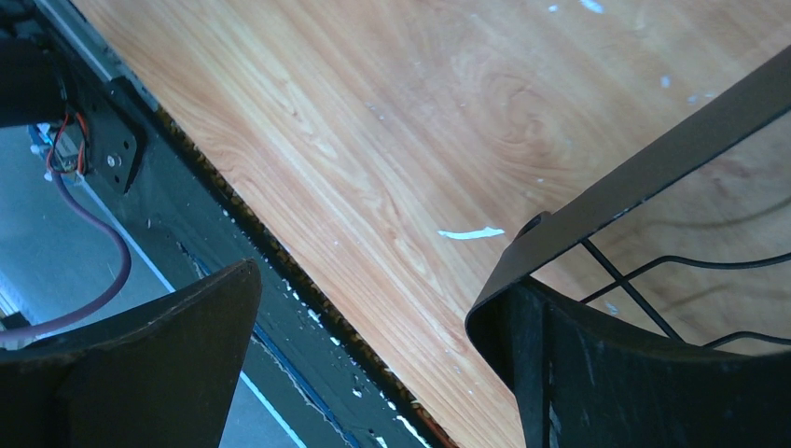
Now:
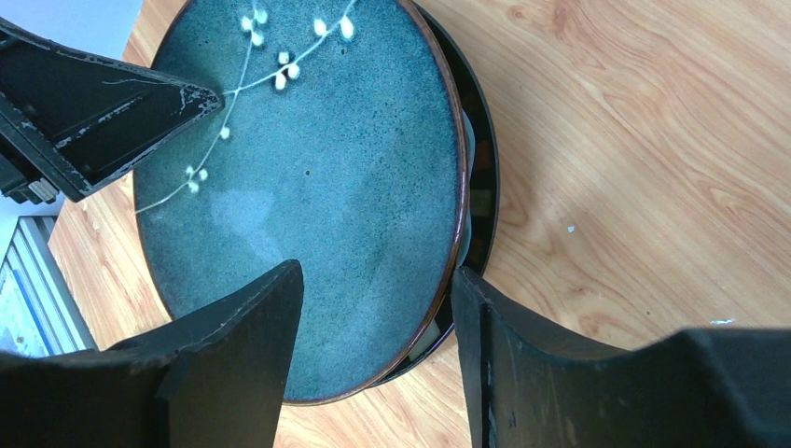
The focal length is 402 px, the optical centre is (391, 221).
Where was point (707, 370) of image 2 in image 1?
on the gripper
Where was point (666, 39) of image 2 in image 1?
out of view
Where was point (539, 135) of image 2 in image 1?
out of view
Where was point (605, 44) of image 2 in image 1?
out of view
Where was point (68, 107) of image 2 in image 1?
out of view
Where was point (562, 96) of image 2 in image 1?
out of view
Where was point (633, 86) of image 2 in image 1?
out of view
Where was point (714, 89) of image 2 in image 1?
out of view
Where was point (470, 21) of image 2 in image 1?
out of view
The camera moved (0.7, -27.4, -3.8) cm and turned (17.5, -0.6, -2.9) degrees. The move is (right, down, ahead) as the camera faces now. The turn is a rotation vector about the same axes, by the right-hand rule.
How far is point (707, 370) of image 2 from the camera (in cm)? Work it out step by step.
Match in image 1: it moves with the camera, so can't triangulate
Depth by eye ≈ 3.2 cm
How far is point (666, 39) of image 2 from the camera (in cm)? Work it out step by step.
Match in image 1: out of view, so can't triangulate
Depth by eye ≈ 15.7 cm
